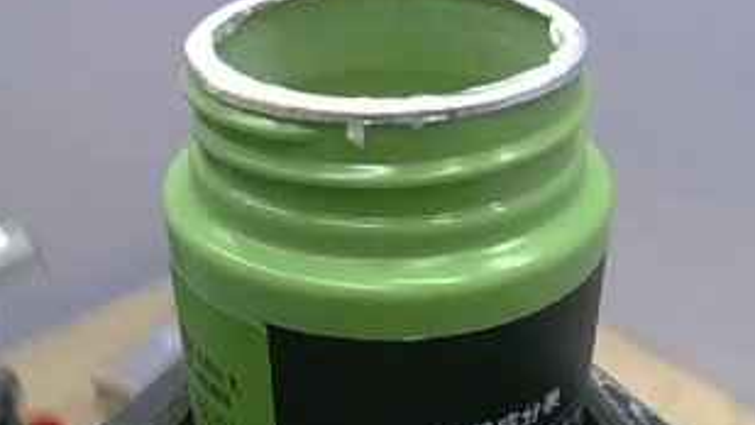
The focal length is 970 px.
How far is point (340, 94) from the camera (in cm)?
11.6
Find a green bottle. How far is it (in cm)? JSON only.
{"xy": [392, 186], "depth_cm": 8.4}
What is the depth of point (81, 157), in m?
0.88
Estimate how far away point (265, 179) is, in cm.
8.8
